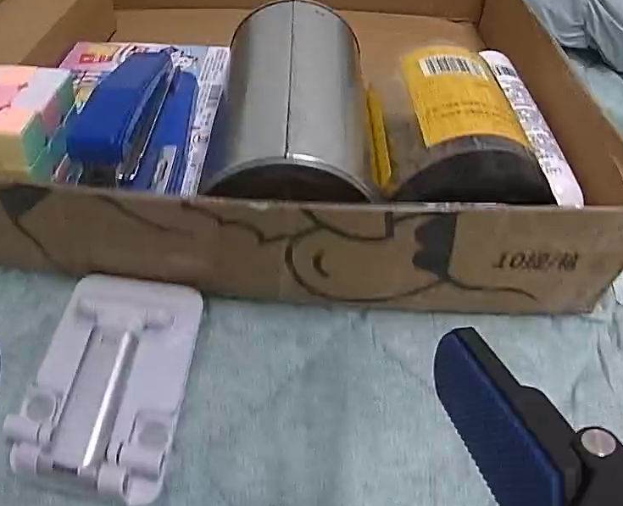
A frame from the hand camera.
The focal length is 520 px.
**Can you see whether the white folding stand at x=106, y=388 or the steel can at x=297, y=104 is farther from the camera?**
Probably the steel can.

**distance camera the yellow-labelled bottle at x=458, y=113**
21.9 centimetres from the camera.

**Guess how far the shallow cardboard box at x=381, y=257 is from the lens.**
Close to 21.6 centimetres.

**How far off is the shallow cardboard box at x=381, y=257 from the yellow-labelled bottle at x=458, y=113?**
Around 7.2 centimetres.

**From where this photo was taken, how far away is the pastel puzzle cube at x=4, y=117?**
18.9 centimetres or so.

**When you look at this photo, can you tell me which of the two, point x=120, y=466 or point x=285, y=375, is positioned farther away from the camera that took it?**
Farther: point x=285, y=375

